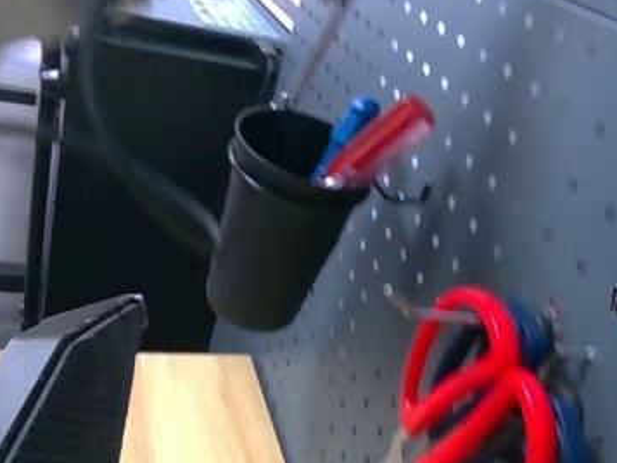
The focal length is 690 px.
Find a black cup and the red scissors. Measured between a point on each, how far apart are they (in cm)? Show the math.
Black cup: at (284, 221), depth ≈ 35.4 cm
Red scissors: at (514, 394), depth ≈ 24.6 cm
Difference across the image ≈ 11.1 cm
Depth difference = 35.4 - 24.6 = 10.8 cm
Straight-line distance = sqrt(difference across the image^2 + depth difference^2) = sqrt(11.1^2 + 10.8^2) = 15.5 cm
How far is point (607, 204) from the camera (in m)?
0.25
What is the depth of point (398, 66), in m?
0.42
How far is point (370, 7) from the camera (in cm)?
46.5
